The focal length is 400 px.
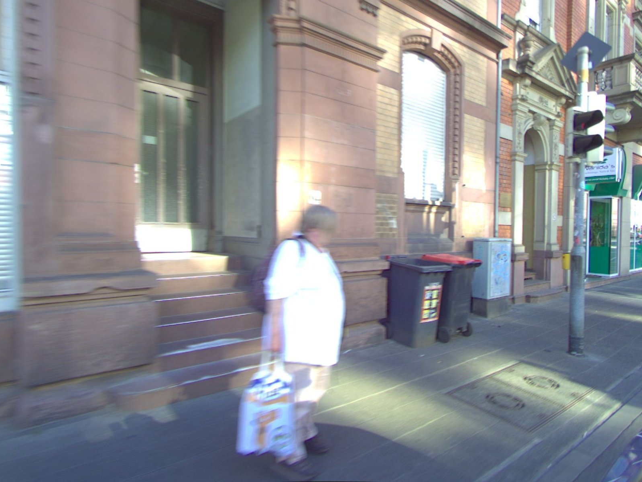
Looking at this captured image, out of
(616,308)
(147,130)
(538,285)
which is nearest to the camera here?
(147,130)

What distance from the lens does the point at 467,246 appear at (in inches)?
267

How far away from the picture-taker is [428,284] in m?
4.84

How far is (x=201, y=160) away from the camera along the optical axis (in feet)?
18.9

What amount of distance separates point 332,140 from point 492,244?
3538mm

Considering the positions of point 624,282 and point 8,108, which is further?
point 624,282

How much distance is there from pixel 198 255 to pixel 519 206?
6.20 meters

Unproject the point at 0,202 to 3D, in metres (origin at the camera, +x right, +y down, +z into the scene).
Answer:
(-2.39, -0.28, 3.02)

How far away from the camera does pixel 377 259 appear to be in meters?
4.88

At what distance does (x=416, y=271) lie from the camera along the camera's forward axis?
4837 millimetres

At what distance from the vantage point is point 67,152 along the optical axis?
3014 mm

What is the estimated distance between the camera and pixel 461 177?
21.7 ft

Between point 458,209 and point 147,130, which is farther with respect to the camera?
point 458,209

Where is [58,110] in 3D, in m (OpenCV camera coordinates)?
(-1.92, -0.92, 2.96)

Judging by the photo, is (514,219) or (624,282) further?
(624,282)

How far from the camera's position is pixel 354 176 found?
15.6ft

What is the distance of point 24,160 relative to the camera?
9.39 ft

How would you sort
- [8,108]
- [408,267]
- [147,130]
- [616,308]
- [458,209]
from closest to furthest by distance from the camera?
[8,108]
[408,267]
[147,130]
[458,209]
[616,308]

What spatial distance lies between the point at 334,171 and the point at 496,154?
4.18 meters

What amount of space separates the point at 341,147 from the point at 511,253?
478 cm

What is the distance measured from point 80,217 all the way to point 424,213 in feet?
15.6

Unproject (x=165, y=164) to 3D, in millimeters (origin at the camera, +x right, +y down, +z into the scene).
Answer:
(-2109, -1004, 5463)

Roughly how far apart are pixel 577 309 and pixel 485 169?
2885mm
